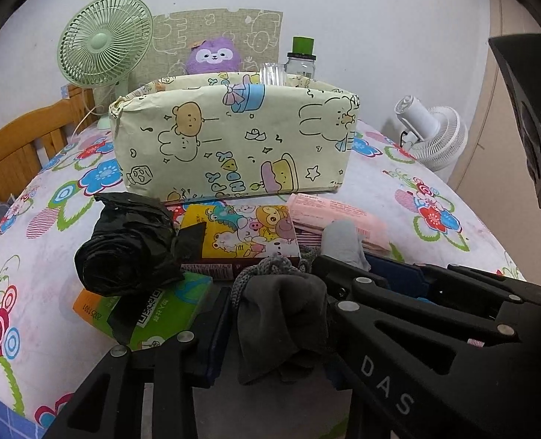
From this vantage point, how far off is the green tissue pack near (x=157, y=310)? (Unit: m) roughly 0.089 m
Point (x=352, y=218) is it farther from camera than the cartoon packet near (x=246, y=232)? yes
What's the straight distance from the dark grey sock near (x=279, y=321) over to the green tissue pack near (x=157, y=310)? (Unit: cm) roughly 5.9 cm
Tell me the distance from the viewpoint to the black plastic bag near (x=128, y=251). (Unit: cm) roughly 8.0 cm
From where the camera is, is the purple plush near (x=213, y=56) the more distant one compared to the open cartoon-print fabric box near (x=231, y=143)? yes
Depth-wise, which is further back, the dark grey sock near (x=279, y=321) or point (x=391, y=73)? point (x=391, y=73)
